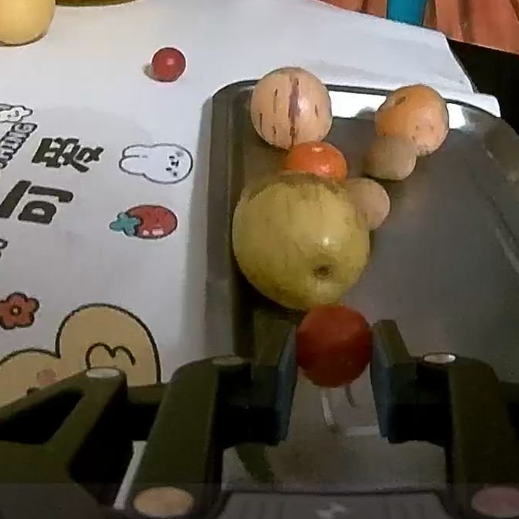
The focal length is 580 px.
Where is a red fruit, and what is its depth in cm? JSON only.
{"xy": [333, 345], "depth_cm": 14.1}
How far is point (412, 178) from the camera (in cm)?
33.8
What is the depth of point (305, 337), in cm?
14.3
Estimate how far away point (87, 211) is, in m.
0.25
